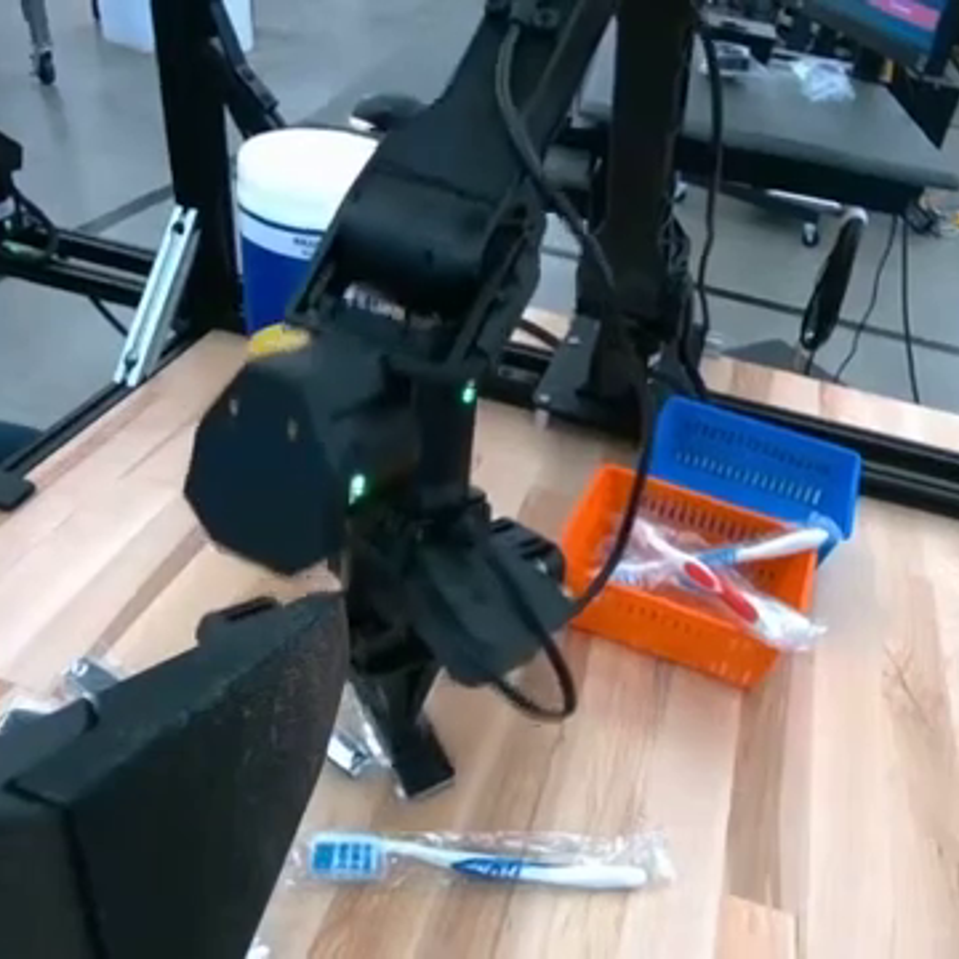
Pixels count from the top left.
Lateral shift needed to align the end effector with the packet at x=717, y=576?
0.069m to the right

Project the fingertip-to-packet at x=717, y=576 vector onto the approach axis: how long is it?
0.370m

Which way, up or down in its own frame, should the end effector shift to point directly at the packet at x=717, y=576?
down

